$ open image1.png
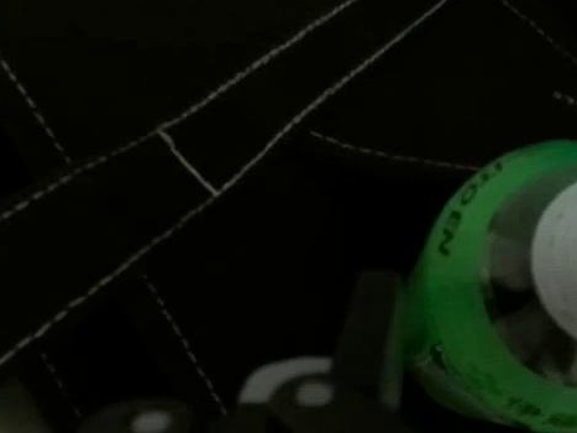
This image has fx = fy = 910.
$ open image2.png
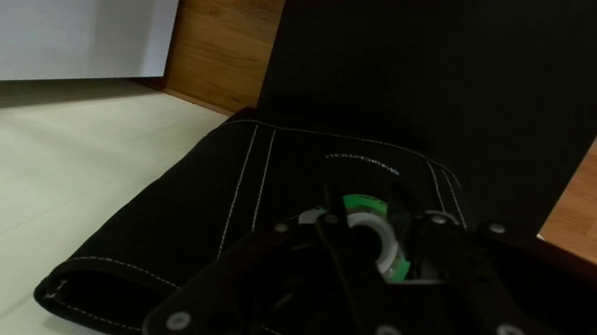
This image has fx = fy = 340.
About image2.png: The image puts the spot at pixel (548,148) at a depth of 56 centimeters.
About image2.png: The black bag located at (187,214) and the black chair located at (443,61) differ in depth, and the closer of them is the black bag.
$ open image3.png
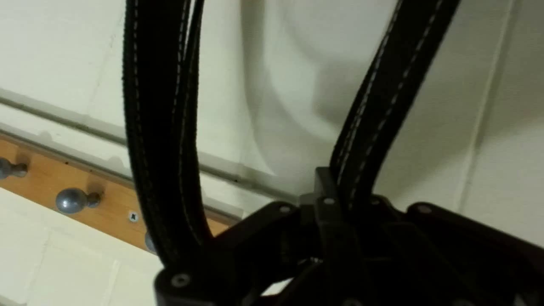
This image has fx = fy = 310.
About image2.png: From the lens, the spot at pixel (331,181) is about 35 centimeters away.
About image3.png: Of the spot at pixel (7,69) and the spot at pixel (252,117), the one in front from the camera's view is the spot at pixel (252,117).
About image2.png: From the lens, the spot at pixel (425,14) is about 54 centimeters away.
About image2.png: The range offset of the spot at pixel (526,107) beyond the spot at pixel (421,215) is 42 centimeters.
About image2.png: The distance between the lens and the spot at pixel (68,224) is 39 centimeters.
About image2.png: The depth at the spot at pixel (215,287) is 9 centimeters.
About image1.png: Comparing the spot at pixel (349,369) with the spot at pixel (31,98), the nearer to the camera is the spot at pixel (349,369).
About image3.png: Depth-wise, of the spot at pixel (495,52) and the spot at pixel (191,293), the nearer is the spot at pixel (191,293).
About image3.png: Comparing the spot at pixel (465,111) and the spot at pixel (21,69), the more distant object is the spot at pixel (21,69).
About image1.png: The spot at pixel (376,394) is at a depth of 12 centimeters.
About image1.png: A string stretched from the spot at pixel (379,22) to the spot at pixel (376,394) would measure 25 centimeters.
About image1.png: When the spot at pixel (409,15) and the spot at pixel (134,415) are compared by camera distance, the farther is the spot at pixel (409,15).
